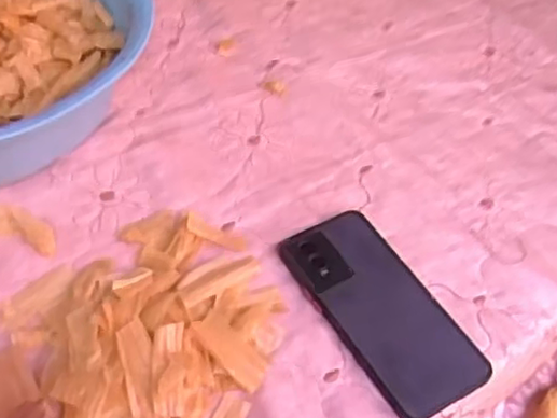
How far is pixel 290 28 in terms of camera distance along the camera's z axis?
73.7cm

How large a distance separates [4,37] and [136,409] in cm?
31.3

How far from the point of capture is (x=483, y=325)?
56.2cm

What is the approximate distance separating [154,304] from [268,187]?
15.5 cm

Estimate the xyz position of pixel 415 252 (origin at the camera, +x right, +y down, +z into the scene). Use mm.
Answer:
(106, 34, 595)

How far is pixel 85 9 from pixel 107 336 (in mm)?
288

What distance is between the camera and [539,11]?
804mm

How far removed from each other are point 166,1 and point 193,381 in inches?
16.15

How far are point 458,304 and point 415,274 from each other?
0.039 m

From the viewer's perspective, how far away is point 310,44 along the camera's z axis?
72.7cm

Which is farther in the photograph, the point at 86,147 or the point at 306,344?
the point at 86,147

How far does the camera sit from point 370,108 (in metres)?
0.691

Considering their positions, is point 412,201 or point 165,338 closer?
point 165,338

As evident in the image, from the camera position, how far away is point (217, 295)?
54.0 centimetres

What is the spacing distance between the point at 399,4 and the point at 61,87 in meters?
0.379

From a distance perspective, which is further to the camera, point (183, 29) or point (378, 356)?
point (183, 29)

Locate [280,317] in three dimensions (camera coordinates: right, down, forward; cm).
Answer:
(0.1, 7.8, 54.2)

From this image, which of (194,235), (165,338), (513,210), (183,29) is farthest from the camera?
(183,29)

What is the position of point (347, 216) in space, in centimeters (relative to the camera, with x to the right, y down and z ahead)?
(5.4, 0.6, 60.3)

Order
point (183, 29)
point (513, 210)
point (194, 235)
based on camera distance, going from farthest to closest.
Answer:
point (183, 29)
point (513, 210)
point (194, 235)

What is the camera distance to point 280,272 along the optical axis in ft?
1.869

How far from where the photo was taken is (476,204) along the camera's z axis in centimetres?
64.5

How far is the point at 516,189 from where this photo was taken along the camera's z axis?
2.149 feet
